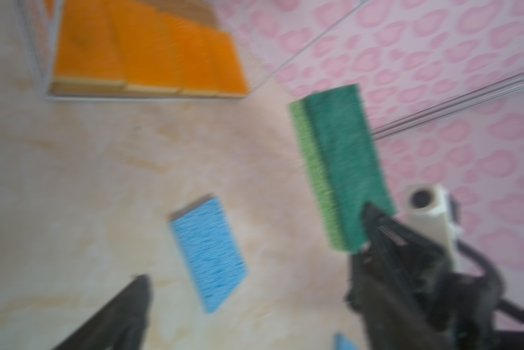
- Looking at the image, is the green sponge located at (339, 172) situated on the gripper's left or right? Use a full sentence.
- Horizontally, the green sponge located at (339, 172) is offset from the gripper to the right.
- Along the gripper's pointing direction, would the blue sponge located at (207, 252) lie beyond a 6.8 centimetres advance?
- yes
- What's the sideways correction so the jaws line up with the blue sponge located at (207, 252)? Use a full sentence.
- To line the gripper up with the blue sponge located at (207, 252), it needs to move 5.8 centimetres left.
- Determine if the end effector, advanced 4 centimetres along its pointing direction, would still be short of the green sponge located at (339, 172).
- yes
